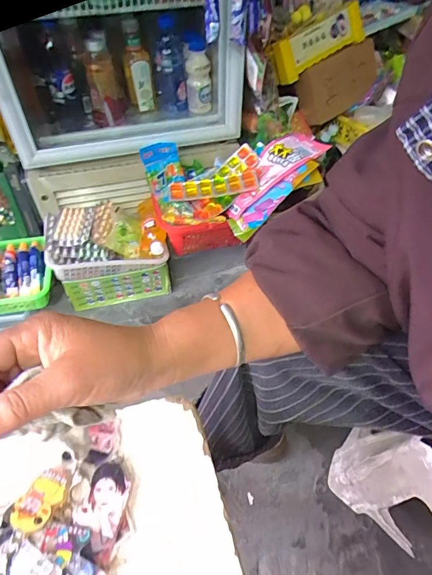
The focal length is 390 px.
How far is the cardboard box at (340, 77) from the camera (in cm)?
110.3
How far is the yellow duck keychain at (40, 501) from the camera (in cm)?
29.6
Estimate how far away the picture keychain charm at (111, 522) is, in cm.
30.1
